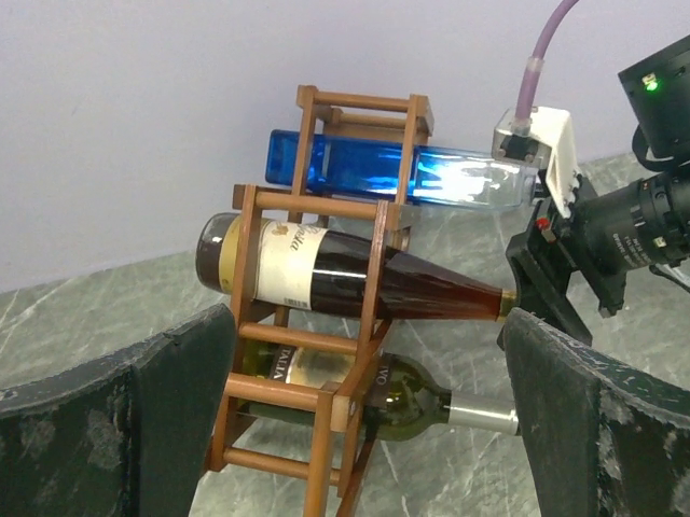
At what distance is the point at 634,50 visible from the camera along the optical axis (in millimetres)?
609

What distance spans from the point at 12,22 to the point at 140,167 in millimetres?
173

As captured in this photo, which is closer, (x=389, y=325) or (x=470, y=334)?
(x=389, y=325)

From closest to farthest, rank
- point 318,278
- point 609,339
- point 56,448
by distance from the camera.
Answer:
point 56,448 → point 318,278 → point 609,339

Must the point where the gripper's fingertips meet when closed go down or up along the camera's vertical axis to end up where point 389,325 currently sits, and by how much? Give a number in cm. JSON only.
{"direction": "down", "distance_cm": 3.9}

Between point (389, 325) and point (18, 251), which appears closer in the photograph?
point (389, 325)

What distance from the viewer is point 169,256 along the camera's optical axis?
653 millimetres

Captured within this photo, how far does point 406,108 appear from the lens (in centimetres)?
45.0

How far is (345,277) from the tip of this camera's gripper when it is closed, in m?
0.231

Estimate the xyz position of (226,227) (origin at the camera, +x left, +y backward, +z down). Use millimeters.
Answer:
(98, -400, -26)

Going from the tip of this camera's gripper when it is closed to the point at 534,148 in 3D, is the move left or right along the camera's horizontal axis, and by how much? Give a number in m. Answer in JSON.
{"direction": "right", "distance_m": 0.116}

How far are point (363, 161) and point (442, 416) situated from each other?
0.891ft

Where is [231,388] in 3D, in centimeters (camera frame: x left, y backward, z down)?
(6.3, -26.5, 7.2)

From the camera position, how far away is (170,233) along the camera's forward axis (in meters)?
0.639

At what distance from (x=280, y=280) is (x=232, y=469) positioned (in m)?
0.204

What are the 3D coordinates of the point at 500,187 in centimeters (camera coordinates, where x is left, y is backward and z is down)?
(-16.2, -47.1, -7.3)

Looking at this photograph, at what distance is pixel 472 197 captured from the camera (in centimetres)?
47.8

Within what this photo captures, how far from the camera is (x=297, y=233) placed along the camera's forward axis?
1.313ft

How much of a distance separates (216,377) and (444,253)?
1.693 feet

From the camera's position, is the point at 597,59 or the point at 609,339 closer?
the point at 609,339

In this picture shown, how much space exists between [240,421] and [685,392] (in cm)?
38.9

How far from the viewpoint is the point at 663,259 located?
0.278 m

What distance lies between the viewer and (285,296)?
39.6 centimetres

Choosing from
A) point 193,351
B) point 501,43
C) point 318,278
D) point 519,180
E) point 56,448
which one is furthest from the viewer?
point 501,43

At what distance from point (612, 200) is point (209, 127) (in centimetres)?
43.9

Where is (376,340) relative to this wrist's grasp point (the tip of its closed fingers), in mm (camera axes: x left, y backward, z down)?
(-17, -202, 44)

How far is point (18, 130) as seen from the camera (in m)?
0.510
